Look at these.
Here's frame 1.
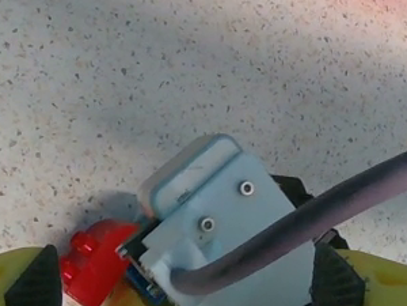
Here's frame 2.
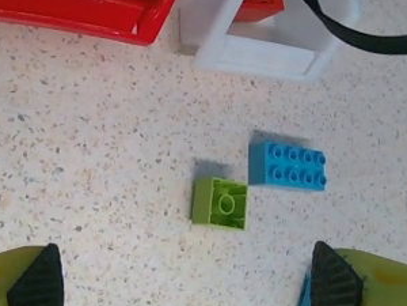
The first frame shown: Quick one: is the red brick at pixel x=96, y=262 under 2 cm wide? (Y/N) N.
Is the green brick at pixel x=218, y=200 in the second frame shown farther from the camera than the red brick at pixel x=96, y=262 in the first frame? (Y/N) Y.
